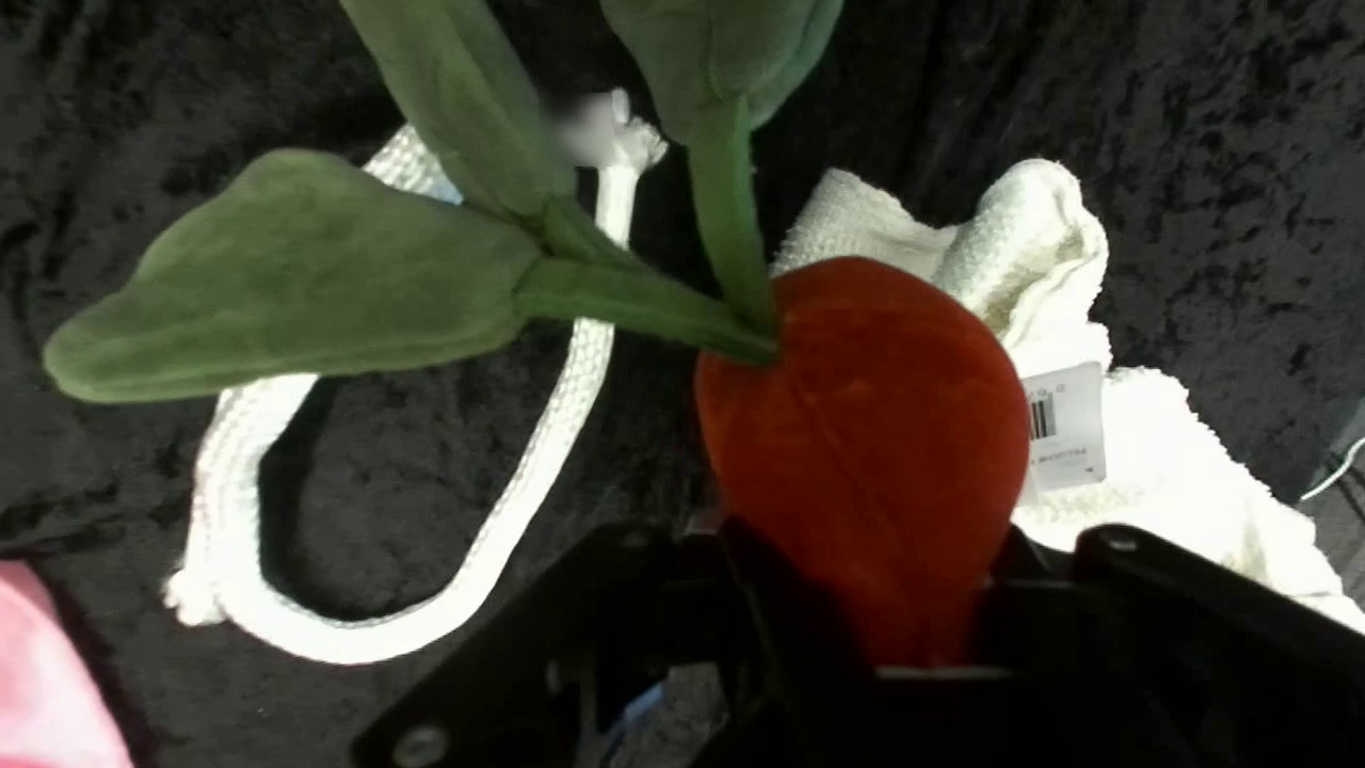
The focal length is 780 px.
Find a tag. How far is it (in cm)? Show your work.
Pixel: (1065, 422)
Edge pixels: (1063, 370), (1065, 488)
Size in pixels = √((1065 − 1063)² + (488 − 370)²) = 118 px
Physical size ≈ 4.1 cm
Distance from the camera = focal length × physical size ÷ size in pixels = 780 × 4.1 ÷ 118 = 27.1 cm
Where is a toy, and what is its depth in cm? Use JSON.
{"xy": [873, 426], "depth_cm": 12.1}
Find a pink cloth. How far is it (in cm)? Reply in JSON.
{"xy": [47, 677], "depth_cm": 24.8}
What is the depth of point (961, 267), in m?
0.262
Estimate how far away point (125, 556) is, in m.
0.254
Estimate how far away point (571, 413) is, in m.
0.261
